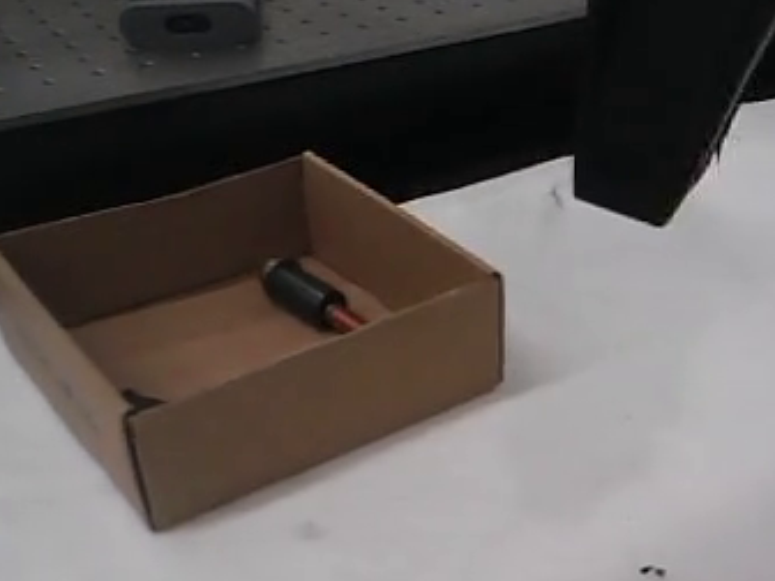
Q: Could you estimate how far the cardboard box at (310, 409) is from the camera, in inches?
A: 15.6 inches
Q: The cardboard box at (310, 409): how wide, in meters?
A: 0.162 meters
